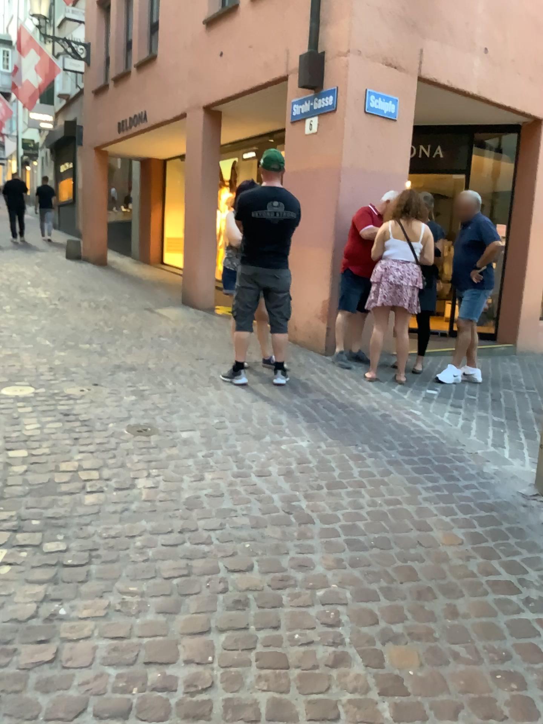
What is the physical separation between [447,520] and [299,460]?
882 mm

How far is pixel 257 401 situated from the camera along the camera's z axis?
14.1ft

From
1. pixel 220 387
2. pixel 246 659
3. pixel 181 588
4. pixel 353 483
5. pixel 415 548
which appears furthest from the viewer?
pixel 220 387

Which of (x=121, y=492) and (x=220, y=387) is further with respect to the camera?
(x=220, y=387)

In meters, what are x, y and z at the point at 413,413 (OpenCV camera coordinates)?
(0.99, 0.41, 4.21)

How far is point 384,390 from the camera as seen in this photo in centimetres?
477

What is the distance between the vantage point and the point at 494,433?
393 cm

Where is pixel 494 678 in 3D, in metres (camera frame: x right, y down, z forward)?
(0.64, 0.93, 1.73)

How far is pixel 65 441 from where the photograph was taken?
3312 millimetres

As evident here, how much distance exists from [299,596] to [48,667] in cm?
81

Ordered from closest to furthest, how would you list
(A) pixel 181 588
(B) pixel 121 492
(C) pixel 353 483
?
(A) pixel 181 588, (B) pixel 121 492, (C) pixel 353 483

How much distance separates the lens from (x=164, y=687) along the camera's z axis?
64.1 inches

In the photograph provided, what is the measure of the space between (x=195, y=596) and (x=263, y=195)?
3.21m

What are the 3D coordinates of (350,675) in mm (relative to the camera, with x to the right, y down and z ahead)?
(225, 903, 1701)

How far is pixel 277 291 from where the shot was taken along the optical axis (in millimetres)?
4703

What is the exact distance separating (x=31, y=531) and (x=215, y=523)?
722mm

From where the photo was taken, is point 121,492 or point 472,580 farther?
point 121,492

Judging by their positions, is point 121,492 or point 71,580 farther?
point 121,492

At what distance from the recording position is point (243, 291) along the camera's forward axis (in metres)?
4.67

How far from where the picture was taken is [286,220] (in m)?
4.49

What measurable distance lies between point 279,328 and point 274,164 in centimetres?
124

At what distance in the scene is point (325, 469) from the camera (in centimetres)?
316

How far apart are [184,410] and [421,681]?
2.58m
